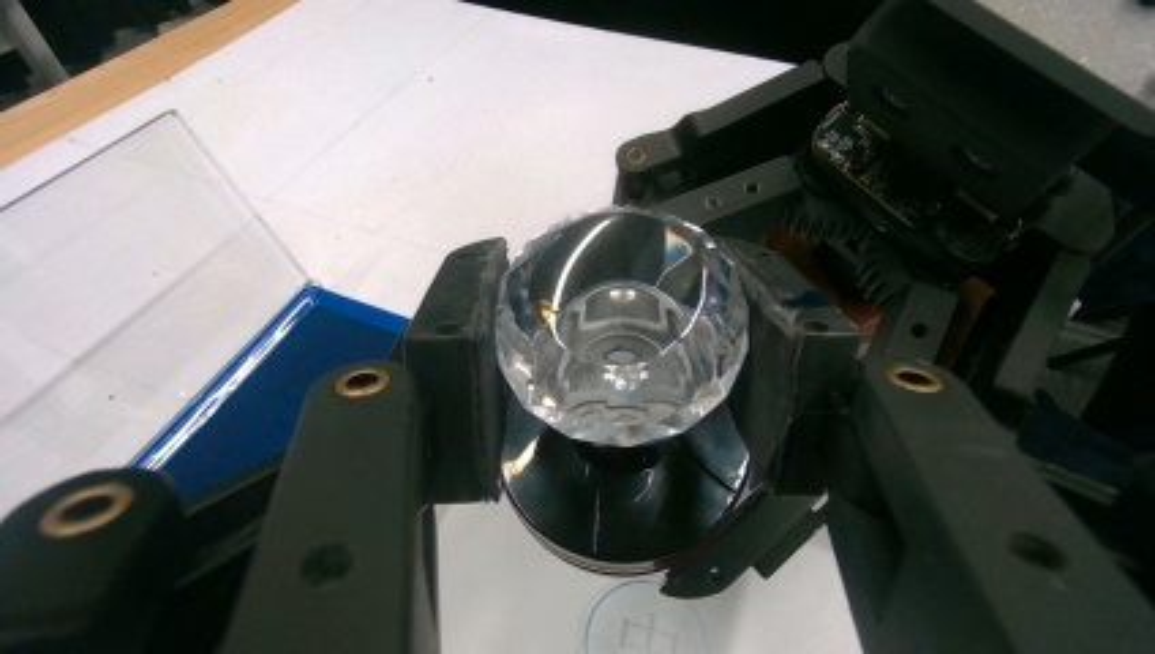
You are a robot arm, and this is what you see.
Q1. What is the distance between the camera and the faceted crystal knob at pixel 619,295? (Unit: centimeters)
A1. Around 8.4 centimeters.

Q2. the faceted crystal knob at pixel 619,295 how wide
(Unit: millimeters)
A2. Around 36 millimeters.

